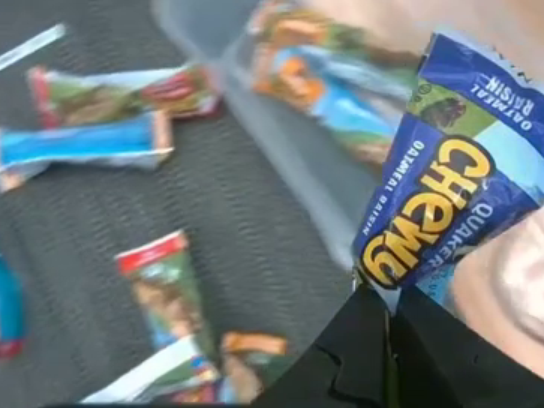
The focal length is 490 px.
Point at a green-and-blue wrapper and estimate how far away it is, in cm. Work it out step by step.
Location: (495, 149)
Endpoints: (442, 267), (526, 77)
Apparent size = √((526 - 442)² + (267 - 77)²) = 208 px
Actual size ≈ 3.8 cm
Distance = focal length · actual size / apparent size = 490 · 3.8 / 208 = 9.0 cm
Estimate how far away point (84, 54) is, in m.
0.347
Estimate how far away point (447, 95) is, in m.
0.092
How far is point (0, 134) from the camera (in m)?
0.331
